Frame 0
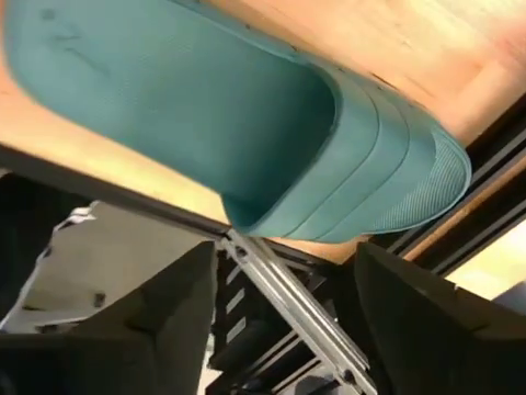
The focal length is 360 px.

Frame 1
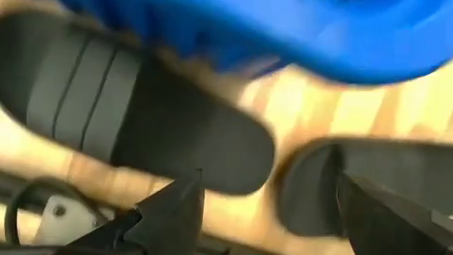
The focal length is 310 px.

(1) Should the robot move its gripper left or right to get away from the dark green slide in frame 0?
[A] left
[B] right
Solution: [B]
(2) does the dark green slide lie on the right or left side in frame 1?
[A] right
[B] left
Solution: [B]
